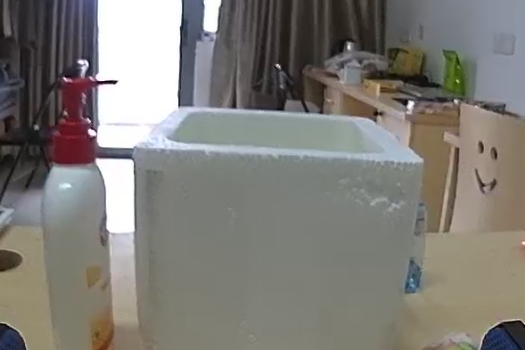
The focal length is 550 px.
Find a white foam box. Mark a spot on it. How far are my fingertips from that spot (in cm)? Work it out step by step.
Where the fingertips would meet: at (251, 309), depth: about 13.1 cm
White foam box: at (274, 227), depth: about 32.2 cm
Forward = object depth - fingertip depth = 32.2 - 13.1 = 19.1 cm
Right of the fingertips: about 1.3 cm
Down from the fingertips: about 0.1 cm
Total distance = sqrt(forward^2 + right^2 + down^2) = sqrt(19.1^2 + 1.3^2 + 0.1^2) = 19.1 cm
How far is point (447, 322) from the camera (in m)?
0.44
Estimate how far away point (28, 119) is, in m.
3.53
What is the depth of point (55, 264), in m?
0.32
